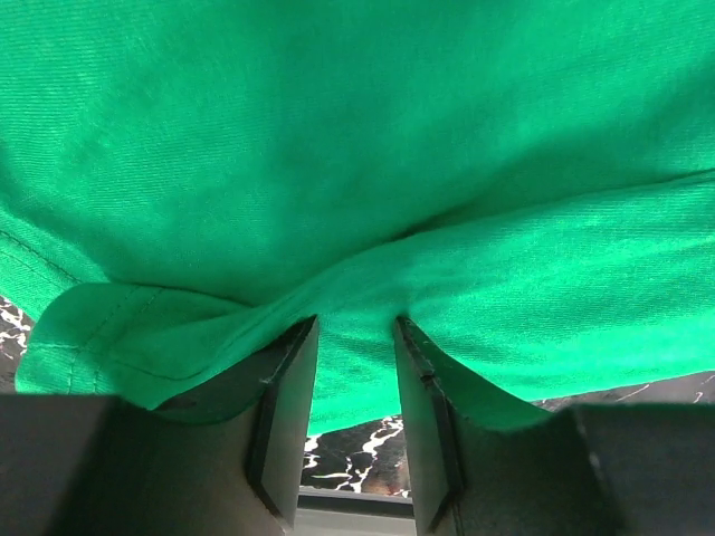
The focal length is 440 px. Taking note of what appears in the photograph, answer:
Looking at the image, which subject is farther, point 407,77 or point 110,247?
point 110,247

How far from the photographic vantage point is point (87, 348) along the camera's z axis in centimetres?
11.2

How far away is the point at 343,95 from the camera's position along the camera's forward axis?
9.3 cm

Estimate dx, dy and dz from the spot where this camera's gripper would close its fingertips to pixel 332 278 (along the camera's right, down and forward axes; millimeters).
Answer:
(-6, -17, -20)

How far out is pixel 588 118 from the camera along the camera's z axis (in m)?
0.102

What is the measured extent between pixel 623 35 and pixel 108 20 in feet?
0.332

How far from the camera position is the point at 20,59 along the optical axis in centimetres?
8.7

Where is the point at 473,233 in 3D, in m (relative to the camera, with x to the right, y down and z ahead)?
(0.031, -0.011, 0.120)

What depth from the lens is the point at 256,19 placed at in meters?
0.080

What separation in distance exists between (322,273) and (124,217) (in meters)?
0.056

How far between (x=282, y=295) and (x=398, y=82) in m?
0.072

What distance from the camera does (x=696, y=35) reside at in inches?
3.46

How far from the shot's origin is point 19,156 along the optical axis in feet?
0.347

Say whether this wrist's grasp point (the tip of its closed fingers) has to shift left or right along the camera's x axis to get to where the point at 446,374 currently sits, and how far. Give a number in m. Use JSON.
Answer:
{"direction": "right", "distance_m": 0.021}

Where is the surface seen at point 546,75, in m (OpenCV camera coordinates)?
(0.040, -0.042, 0.093)

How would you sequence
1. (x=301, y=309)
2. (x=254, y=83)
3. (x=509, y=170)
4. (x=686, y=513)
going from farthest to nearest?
(x=301, y=309) > (x=509, y=170) > (x=254, y=83) > (x=686, y=513)

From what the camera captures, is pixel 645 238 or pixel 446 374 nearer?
pixel 446 374

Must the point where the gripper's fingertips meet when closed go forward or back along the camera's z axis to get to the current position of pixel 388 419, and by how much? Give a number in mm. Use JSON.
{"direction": "forward", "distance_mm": 61}

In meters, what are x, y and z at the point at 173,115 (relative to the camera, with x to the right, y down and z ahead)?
(-0.041, -0.035, 0.096)

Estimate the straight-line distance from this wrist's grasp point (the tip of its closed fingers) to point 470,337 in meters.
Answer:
0.041

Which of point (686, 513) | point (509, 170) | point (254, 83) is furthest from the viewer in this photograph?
point (509, 170)

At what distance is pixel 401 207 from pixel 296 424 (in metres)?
0.065

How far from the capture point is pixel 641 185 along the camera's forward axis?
113 mm

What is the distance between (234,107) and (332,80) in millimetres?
22

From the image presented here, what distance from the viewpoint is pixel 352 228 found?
0.391 feet

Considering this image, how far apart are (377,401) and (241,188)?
10.6cm

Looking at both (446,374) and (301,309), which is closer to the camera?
(446,374)
